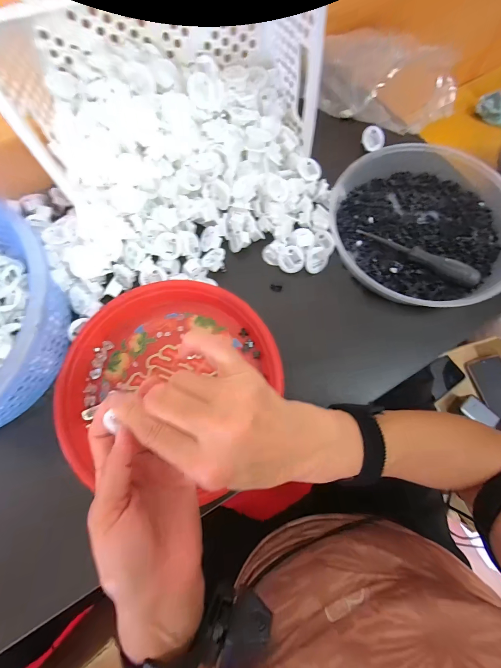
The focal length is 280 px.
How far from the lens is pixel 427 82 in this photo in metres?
0.401

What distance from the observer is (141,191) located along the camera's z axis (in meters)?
0.346

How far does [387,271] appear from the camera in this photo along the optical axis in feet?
1.161

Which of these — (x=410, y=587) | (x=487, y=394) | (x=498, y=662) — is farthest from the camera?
(x=487, y=394)

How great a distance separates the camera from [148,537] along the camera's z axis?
185 mm

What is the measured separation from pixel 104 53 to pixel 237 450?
0.432 m

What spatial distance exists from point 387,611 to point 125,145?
1.704 ft

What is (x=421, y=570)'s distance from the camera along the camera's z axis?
10.97 inches

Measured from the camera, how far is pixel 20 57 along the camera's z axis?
0.286m

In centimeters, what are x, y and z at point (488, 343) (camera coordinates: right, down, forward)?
(60.6, 2.5, 71.6)

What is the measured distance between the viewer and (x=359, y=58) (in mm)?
421

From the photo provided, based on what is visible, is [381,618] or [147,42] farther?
[147,42]

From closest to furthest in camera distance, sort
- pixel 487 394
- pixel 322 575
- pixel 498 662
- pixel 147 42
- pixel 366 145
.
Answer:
pixel 498 662, pixel 322 575, pixel 147 42, pixel 366 145, pixel 487 394

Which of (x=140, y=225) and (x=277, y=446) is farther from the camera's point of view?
(x=140, y=225)

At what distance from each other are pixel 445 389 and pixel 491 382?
128mm

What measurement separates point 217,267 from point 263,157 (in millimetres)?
154

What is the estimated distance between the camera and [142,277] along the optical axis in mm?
350

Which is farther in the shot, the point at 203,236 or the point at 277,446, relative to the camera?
the point at 203,236

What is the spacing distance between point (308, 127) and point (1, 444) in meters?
0.603

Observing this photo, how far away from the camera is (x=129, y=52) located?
31.4cm

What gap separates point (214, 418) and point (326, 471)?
0.101 metres

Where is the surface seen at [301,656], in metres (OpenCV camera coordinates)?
(0.041, 0.257, 0.224)

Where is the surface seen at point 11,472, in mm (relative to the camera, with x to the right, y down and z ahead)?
(-350, 203, 411)
